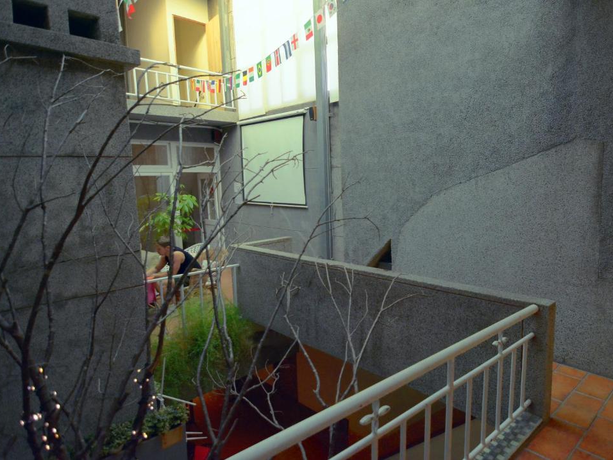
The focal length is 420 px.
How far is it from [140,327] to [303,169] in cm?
516

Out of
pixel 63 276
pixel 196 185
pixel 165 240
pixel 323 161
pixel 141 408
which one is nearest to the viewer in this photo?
pixel 141 408

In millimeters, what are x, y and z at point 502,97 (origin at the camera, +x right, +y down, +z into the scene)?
(2011, -1356, 4259)

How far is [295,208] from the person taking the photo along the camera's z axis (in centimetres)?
842

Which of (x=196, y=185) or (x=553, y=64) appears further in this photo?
(x=196, y=185)

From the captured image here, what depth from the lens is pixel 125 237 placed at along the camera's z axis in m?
3.23

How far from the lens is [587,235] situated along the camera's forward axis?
372 cm

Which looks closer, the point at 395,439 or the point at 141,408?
the point at 141,408

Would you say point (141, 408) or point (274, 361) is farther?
point (274, 361)

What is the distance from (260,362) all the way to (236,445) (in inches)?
113

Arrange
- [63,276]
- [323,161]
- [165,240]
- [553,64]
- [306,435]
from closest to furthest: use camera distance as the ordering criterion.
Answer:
[306,435] → [63,276] → [553,64] → [165,240] → [323,161]

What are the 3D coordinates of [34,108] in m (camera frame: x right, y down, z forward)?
(-1.82, -0.81, 2.81)

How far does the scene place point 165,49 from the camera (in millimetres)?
9773

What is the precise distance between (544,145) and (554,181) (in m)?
0.36

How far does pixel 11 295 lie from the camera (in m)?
2.79

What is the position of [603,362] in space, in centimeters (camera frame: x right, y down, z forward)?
(264, 117, 368)

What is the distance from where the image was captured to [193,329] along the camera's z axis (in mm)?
5001

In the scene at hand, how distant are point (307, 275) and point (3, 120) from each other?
3.20 meters

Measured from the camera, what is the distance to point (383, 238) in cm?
565

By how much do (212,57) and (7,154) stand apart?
27.6 ft

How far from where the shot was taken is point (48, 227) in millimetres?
2923

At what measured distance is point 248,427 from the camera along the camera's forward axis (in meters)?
8.00

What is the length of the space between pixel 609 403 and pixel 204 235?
131 inches
